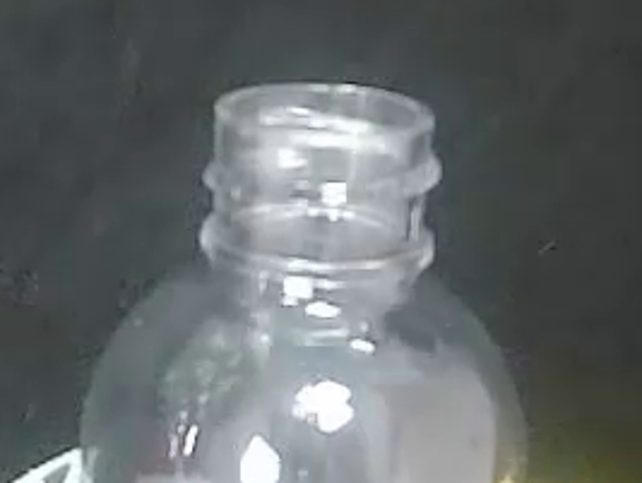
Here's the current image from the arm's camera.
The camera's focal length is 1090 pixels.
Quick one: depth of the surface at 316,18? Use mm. Approximately 160 millimeters
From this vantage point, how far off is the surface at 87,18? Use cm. Approximately 15.5 centimeters
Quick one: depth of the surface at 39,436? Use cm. Approximately 15.6 centimeters
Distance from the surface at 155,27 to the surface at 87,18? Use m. Approximately 0.009 meters
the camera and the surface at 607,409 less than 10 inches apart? Yes
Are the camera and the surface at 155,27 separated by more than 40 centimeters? No
